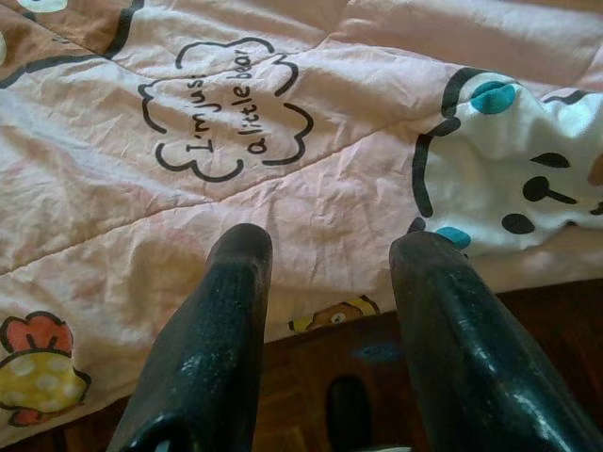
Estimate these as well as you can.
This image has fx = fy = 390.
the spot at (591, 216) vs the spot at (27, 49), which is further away spot at (27, 49)
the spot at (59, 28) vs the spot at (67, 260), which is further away spot at (59, 28)
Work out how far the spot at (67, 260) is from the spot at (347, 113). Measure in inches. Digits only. 10.0
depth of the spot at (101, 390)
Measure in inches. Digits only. 12.5
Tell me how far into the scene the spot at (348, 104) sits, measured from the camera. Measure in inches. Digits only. 12.4
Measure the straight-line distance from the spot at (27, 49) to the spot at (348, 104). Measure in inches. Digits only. 12.0
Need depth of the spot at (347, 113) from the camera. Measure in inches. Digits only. 12.3
